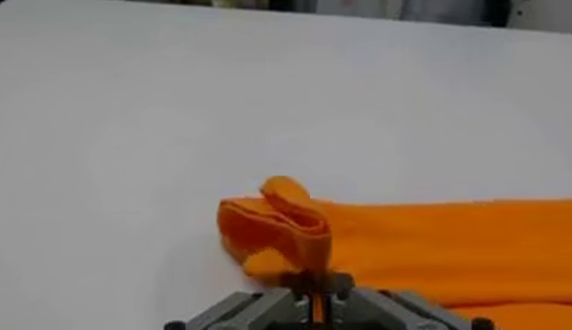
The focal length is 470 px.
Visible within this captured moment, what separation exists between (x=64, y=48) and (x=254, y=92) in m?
0.205

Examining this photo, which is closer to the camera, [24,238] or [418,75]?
[24,238]

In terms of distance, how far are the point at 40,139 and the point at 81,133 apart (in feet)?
0.090

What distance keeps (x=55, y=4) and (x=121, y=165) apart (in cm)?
35.8

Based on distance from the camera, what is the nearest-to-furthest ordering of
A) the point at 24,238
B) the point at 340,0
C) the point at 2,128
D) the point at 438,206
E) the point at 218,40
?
the point at 24,238, the point at 438,206, the point at 2,128, the point at 218,40, the point at 340,0

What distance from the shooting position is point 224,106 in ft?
1.294

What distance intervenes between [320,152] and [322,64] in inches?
6.78

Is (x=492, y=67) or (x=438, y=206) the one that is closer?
(x=438, y=206)

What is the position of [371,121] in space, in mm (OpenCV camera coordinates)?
(73, -37, 395)

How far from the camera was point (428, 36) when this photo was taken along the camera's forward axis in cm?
59.8

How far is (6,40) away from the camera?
470 mm

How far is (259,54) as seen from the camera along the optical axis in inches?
19.57

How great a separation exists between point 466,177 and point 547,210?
0.195 ft

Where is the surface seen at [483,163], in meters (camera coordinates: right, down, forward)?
(0.152, -0.001, 0.356)

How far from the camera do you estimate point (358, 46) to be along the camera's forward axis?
545 mm

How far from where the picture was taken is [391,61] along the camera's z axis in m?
0.511

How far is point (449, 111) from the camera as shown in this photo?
0.424 metres

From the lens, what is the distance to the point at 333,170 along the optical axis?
0.330m

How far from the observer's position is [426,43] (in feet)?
1.892

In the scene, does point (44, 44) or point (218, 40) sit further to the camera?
point (218, 40)

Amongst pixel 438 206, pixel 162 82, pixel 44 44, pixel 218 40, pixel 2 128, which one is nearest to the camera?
pixel 438 206

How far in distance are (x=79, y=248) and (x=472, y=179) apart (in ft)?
0.863

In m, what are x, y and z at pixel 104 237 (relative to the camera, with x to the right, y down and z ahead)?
(-0.101, 0.040, 0.258)
